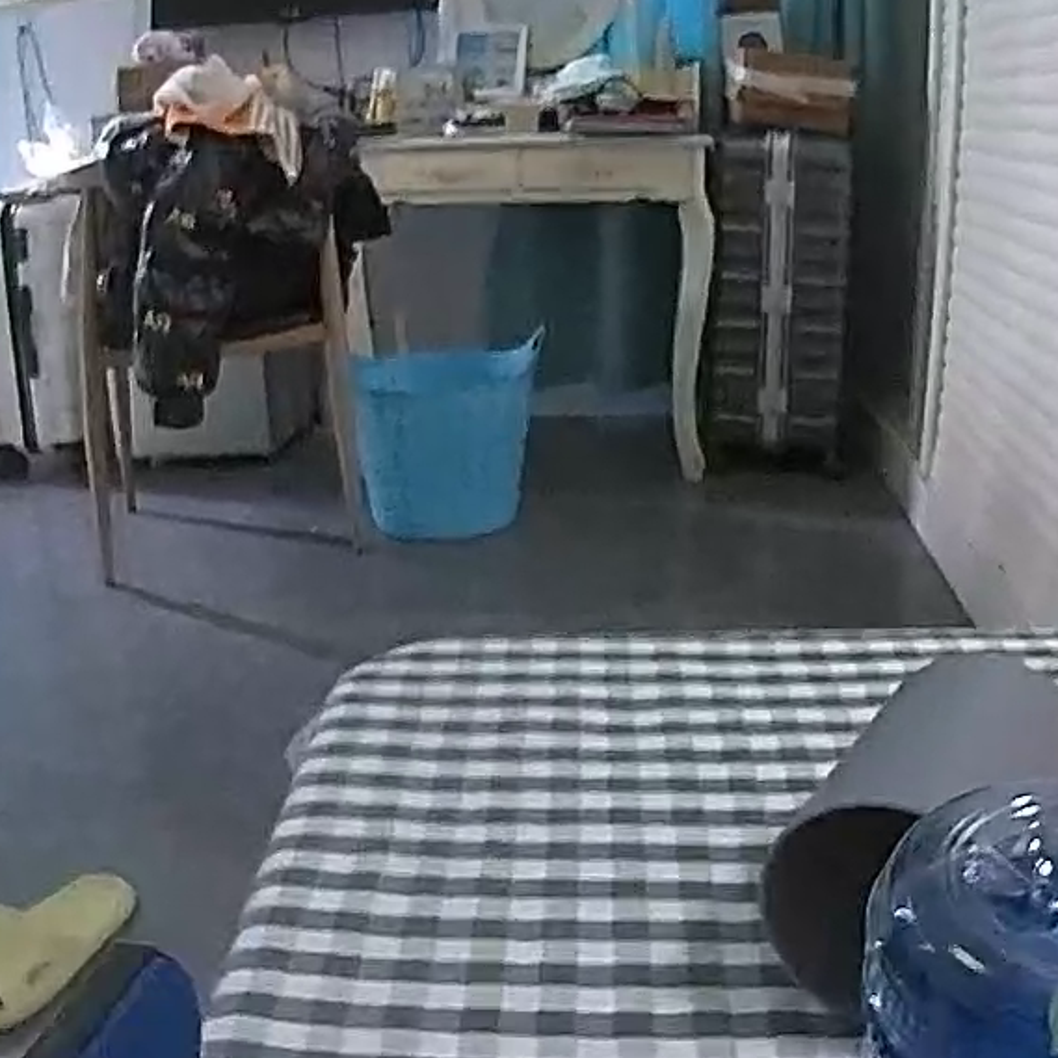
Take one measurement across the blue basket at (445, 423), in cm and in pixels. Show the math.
Physical size ≈ 29.7 cm
Edge pixels: (359, 446), (527, 433)
Size in the image = √((527 − 359)² + (446 − 433)²) = 169 px
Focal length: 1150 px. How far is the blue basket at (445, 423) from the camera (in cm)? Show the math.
Depth = focal length × physical size ÷ size in the image = 1150 × 29.7 ÷ 169 = 202.1 cm
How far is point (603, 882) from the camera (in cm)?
33.5
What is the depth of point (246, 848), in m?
1.16
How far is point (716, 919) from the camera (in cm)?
32.0
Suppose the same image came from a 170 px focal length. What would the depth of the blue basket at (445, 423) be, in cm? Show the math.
Depth = focal length × physical size ÷ size in the image = 170 × 29.7 ÷ 169 = 29.9 cm
